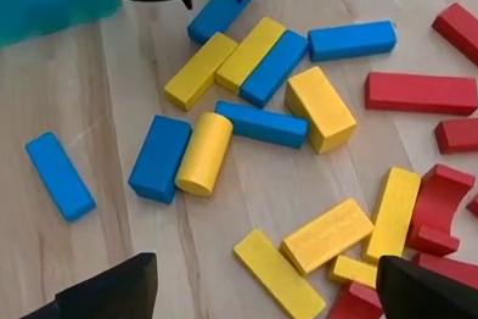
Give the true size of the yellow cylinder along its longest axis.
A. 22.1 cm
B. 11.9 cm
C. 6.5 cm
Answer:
C
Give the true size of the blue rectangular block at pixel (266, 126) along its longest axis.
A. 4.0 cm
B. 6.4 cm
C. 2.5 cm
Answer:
B
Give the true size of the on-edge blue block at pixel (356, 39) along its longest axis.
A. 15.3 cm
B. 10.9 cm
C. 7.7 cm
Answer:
C
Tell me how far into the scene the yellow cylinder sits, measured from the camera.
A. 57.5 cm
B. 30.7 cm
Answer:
B
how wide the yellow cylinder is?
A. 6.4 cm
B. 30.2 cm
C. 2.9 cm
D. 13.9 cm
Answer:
C
